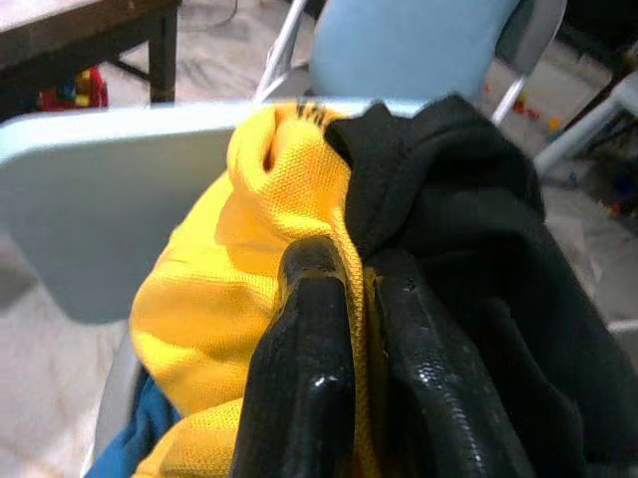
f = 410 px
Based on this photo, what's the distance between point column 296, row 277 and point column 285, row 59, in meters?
about 0.82 m
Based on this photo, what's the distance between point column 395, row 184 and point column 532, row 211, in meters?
about 0.04 m
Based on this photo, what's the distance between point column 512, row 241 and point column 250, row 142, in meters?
about 0.08 m
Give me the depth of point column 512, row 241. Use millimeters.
about 92 mm
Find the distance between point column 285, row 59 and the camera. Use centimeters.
about 80 cm
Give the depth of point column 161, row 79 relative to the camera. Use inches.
about 34 in
